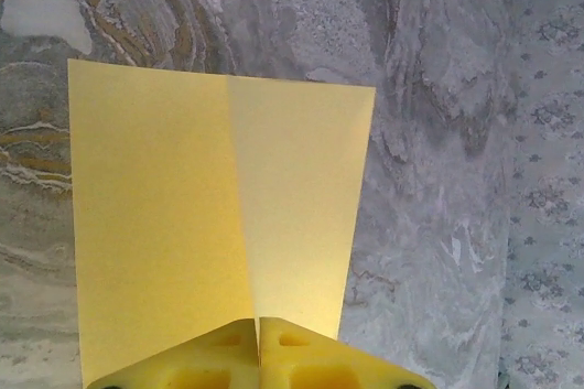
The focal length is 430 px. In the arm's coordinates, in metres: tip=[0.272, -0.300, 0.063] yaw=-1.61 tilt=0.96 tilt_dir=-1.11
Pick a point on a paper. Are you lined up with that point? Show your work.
Paper: at (217, 182)
Spot straight below the gripper: (167, 313)
Gap right in the picture ≈ 0.011 m
Gap up in the picture ≈ 0.033 m
Picture right, in the arm's axes = (cos(yaw), sin(yaw)) = (cos(-1.61), sin(-1.61)) = (-0.039, -0.999)
Picture up, in the arm's axes = (-sin(yaw), cos(yaw)) = (0.999, -0.039)
Move = gap right × picture right + gap up × picture up = 0.011 × (-0.039, -0.999) + 0.033 × (0.999, -0.039) = (0.033, -0.012) m
Target = tip + move = (0.272, -0.300) + (0.033, -0.012) = (0.305, -0.312) m
Length of the move = √(0.033² + (-0.012)²) = 0.035 m
Lined up (within 0.02 m)? 0.035 ≥ 0.02, so no
